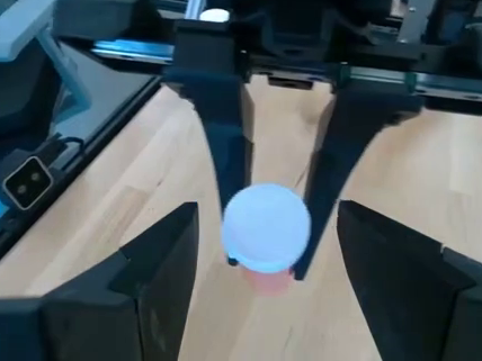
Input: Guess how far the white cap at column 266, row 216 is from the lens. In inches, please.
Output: 4.2 inches
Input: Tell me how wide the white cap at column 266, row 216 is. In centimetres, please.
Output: 2.5 centimetres
